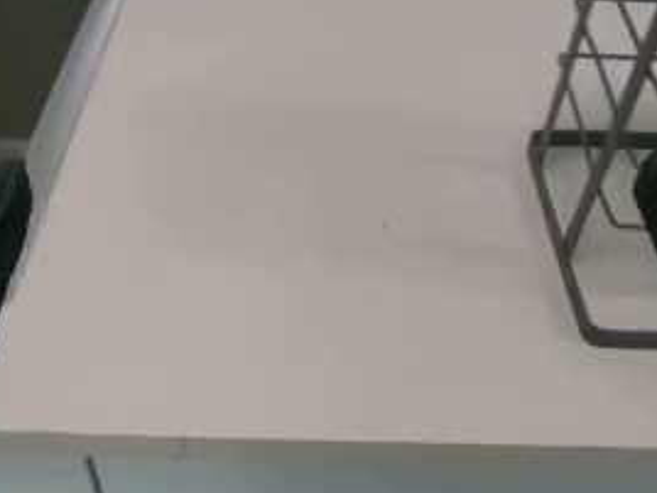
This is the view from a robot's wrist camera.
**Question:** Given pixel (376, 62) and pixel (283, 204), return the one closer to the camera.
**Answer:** Pixel (283, 204).

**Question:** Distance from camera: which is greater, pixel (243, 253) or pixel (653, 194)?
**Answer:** Pixel (243, 253).

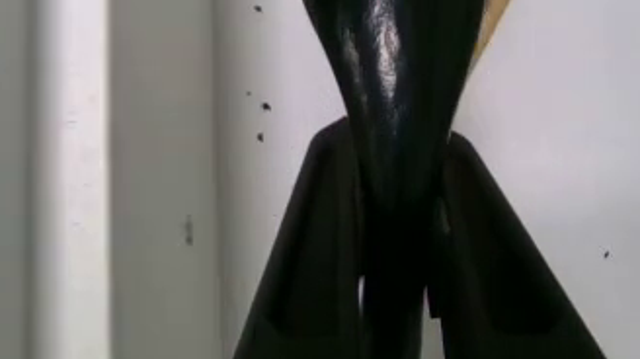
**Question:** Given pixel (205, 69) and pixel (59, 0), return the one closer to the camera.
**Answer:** Pixel (59, 0).

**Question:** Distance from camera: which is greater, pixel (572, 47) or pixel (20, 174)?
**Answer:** Pixel (572, 47).

